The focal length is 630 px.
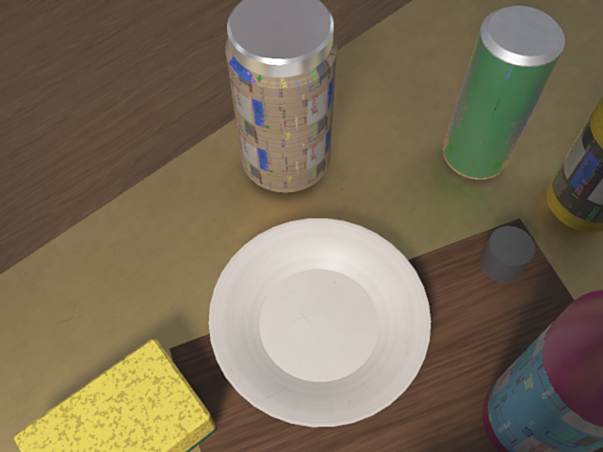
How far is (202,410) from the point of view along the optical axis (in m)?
0.374

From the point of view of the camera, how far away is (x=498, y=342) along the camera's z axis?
434mm

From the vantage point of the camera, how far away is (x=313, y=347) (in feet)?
1.408

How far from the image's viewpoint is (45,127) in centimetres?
170.3

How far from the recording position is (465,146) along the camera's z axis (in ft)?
1.546

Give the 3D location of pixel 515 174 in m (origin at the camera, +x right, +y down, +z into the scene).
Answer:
(0.173, -0.041, 0.504)

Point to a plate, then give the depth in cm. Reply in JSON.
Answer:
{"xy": [319, 322], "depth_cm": 43.8}

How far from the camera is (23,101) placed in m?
1.750

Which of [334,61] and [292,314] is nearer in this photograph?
[334,61]

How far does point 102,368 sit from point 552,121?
1.344 ft

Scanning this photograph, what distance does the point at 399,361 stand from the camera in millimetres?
413

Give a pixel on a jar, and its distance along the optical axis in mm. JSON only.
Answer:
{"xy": [283, 89], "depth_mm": 388}

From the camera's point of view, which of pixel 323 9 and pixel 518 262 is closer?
pixel 323 9

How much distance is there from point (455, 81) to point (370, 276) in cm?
21.3

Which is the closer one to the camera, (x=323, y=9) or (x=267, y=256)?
(x=323, y=9)

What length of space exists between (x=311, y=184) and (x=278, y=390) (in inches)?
6.50

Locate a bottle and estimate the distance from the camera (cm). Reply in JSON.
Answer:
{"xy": [601, 369], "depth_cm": 26.8}

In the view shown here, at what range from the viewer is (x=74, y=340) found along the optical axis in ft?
1.433

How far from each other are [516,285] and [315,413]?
17.7 centimetres

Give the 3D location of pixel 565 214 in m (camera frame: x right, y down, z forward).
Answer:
(0.200, -0.009, 0.474)

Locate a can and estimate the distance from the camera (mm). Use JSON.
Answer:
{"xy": [501, 88], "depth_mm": 409}
